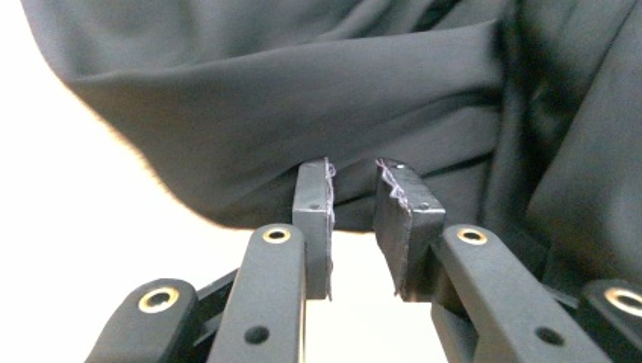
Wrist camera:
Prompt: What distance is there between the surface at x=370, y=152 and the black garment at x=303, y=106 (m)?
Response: 0.030m.

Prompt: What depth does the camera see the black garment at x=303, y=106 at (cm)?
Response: 10.6cm.

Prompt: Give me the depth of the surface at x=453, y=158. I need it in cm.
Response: 12.3cm.

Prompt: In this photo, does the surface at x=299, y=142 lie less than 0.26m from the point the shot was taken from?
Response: Yep.

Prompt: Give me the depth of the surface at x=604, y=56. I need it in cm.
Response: 10.3cm.

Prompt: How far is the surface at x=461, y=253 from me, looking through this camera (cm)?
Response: 6.7cm.

